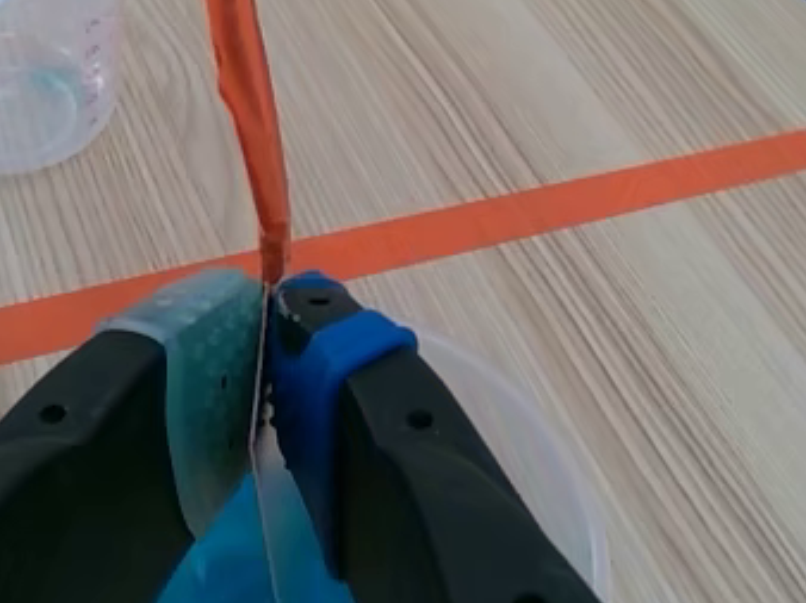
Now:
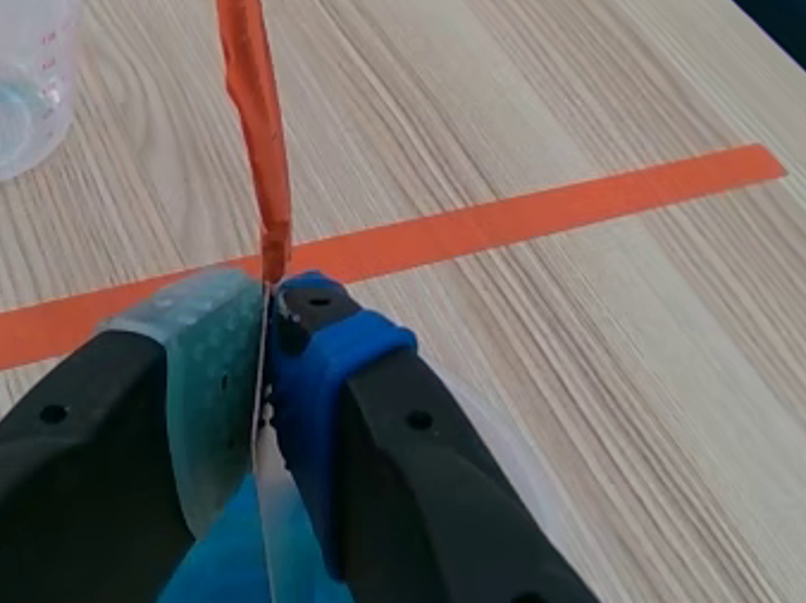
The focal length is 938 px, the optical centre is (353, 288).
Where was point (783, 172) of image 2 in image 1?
out of view
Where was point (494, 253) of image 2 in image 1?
[538, 240]
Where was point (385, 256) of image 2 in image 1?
[426, 243]
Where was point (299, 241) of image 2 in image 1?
[340, 229]
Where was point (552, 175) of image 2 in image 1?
[598, 161]
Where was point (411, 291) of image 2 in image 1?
[453, 279]
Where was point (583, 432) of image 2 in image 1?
[626, 423]
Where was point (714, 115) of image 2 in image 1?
[766, 100]
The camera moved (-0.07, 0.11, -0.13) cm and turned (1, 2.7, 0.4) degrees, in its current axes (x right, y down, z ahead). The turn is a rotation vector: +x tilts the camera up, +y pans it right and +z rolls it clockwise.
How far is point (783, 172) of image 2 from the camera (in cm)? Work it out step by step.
Match in image 1: out of view, so can't triangulate
Depth ≈ 39.2 cm
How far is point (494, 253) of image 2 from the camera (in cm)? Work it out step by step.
Match in image 1: (538, 240)
Lens distortion: small
With the camera's turn undone = (538, 240) rotated by (-1, -2.7, -0.4) degrees = (492, 256)
Shift in y = 256 - 253 = 3 px, too small to triangulate
Depth ≈ 33.1 cm
